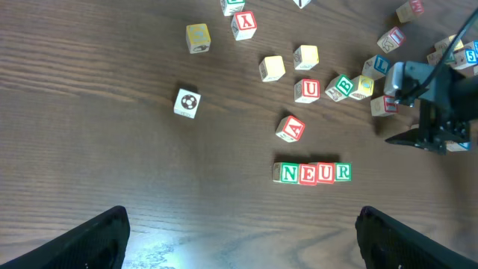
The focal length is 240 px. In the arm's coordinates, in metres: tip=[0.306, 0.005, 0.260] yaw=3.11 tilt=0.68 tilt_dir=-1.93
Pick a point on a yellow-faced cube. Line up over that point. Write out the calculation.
Yellow-faced cube: pixel (198, 37)
Going straight down, the gripper lands at: (191, 190)
Error right in the image ~ -0.004 m
Error up in the image ~ 0.219 m
Image right, in the arm's axes = (cos(yaw), sin(yaw)) = (cos(3.11), sin(3.11)) = (-1.000, 0.032)
Image up, in the arm's axes = (-sin(yaw), cos(yaw)) = (-0.032, -1.000)
Move = error right * image right + error up * image up = -0.004 * (-1.000, 0.032) + 0.219 * (-0.032, -1.000) = (-0.003, -0.219) m
New position = tip + move = (0.306, 0.005) + (-0.003, -0.219) = (0.303, -0.214) m
Distance to move = sqrt((-0.003)**2 + (-0.219)**2) = 0.219 m
Lined up before moving (within 0.02 m)? 0.219 >= 0.02, so no
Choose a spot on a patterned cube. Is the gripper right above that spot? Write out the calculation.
Patterned cube: pixel (308, 86)
Going straight down, the gripper lands at: (191, 190)
Error right in the image ~ 0.173 m
Error up in the image ~ 0.164 m
Image right, in the arm's axes = (cos(yaw), sin(yaw)) = (cos(3.11), sin(3.11)) = (-1.000, 0.032)
Image up, in the arm's axes = (-sin(yaw), cos(yaw)) = (-0.032, -1.000)
Move = error right * image right + error up * image up = 0.173 * (-1.000, 0.032) + 0.164 * (-0.032, -1.000) = (-0.178, -0.158) m
New position = tip + move = (0.306, 0.005) + (-0.178, -0.158) = (0.128, -0.153) m
Distance to move = sqrt((-0.178)**2 + (-0.158)**2) = 0.238 m
Lined up (within 0.02 m)? 0.238 >= 0.02, so no
